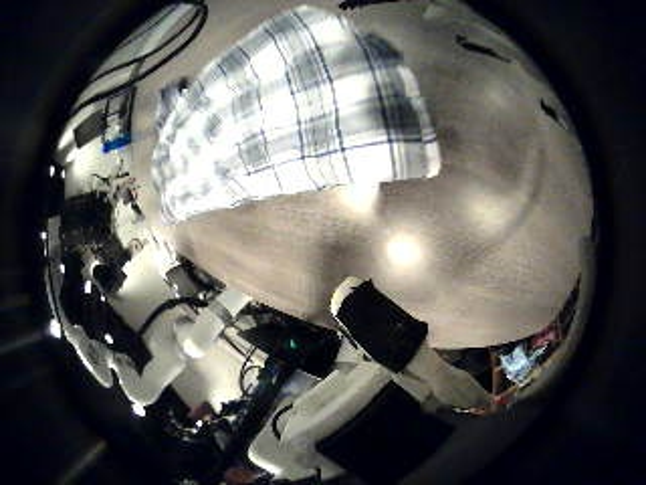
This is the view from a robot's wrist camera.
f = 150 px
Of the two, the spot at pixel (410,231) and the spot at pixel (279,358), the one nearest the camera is the spot at pixel (410,231).
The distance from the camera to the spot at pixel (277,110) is 10 centimeters.
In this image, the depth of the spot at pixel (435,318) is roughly 18 centimeters.
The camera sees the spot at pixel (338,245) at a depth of 18 centimeters.
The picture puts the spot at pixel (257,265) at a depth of 28 centimeters.
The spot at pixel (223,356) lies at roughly 311 centimeters from the camera.
